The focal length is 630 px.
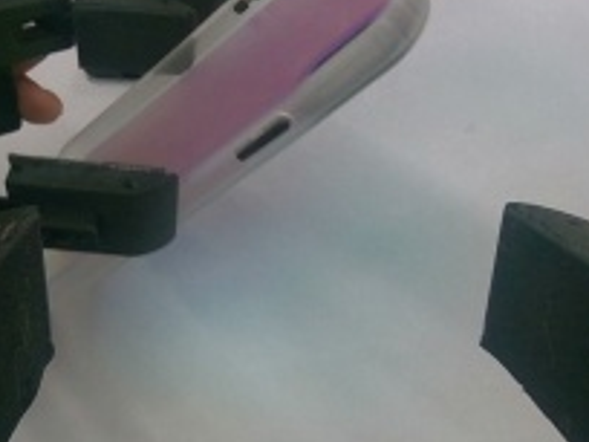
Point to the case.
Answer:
(278, 50)

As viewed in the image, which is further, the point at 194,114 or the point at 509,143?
the point at 509,143

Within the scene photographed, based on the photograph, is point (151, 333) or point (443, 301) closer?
point (443, 301)

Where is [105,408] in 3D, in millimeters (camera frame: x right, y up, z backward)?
(-71, -71, -227)

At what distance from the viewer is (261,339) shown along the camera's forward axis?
22.1cm

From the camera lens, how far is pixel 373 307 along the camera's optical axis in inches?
8.42

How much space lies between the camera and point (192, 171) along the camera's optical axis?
161mm

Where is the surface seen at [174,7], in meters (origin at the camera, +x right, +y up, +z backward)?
(-0.040, 0.070, -0.206)

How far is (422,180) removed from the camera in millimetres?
233

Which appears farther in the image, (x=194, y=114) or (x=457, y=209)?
(x=457, y=209)

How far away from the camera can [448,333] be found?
0.663 ft

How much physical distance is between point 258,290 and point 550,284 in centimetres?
15.1

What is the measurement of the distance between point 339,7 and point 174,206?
0.063 m

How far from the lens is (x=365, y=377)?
203 mm

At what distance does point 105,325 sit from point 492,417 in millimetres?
147

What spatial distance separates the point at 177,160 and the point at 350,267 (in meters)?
0.080

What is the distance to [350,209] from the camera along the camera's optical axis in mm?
236

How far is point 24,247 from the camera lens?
8.9 centimetres
